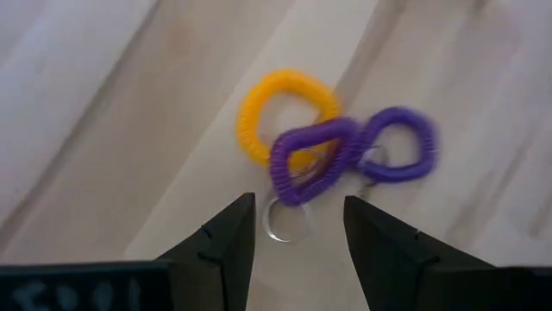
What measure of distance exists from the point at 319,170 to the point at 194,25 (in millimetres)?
98

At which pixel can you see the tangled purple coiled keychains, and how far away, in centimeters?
(350, 155), 15.2 centimeters

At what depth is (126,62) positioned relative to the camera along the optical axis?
0.134 meters

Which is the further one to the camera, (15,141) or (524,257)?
(524,257)

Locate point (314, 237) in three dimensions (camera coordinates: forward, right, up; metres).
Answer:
(0.155, 0.020, -0.044)

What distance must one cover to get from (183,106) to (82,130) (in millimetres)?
47

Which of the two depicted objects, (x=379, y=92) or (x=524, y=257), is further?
(x=524, y=257)

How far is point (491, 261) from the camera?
0.598ft

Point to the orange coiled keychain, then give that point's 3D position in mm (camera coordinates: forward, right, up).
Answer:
(280,112), at (149, 1, 24)

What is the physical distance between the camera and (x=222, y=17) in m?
0.143

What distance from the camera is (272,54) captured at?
0.149 meters

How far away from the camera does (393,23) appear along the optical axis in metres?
0.165

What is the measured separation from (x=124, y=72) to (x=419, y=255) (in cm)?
14.2

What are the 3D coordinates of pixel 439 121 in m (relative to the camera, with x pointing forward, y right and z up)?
(0.172, 0.100, 0.023)

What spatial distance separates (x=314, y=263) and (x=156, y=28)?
0.147m

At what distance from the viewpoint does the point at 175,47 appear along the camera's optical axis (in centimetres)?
13.8

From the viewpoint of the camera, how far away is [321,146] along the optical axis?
14.7 centimetres

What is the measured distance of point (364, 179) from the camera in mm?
160

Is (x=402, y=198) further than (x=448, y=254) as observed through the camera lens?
Yes
